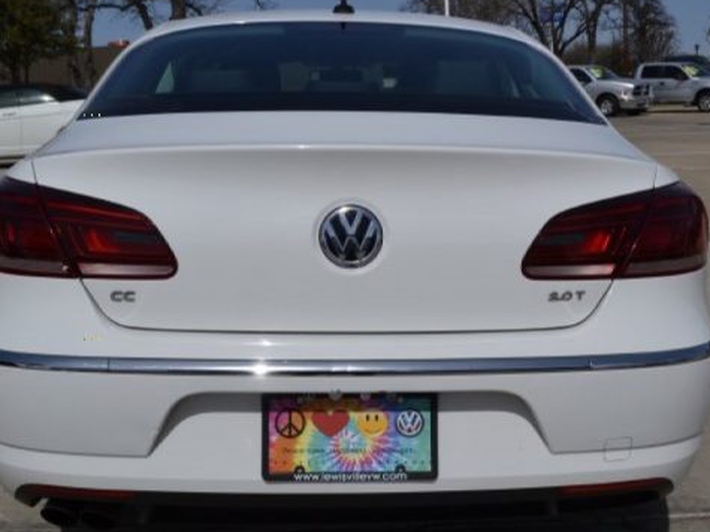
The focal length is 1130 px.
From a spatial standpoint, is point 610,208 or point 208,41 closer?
point 610,208

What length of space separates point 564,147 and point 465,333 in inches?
21.6

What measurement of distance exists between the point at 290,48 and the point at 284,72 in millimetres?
163

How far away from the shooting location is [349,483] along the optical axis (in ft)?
8.90

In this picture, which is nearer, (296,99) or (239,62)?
(296,99)

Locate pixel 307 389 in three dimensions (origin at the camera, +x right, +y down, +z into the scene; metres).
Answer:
(-0.11, 0.29, 2.63)

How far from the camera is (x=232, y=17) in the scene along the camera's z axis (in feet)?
13.7

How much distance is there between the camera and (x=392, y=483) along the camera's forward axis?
2.70m

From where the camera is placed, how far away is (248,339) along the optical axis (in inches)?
105

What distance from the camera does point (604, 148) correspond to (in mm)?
2918

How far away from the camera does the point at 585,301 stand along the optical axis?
2726 mm

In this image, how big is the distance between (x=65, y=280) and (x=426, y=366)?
2.93 ft

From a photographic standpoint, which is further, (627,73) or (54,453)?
(627,73)

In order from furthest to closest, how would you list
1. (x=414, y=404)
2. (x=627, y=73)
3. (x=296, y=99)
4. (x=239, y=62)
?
(x=627, y=73)
(x=239, y=62)
(x=296, y=99)
(x=414, y=404)

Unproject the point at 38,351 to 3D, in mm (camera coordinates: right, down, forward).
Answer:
(-756, 205, 2717)

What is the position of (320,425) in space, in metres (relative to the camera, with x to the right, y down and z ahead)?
(-0.08, 0.38, 2.68)

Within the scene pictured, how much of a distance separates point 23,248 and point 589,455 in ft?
4.83

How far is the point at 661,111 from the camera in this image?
126 feet

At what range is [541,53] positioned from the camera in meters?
4.08

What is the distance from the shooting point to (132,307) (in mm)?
2696

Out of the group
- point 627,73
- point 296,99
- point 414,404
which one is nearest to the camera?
point 414,404

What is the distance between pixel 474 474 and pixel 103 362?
36.1 inches

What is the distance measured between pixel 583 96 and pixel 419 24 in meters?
0.67
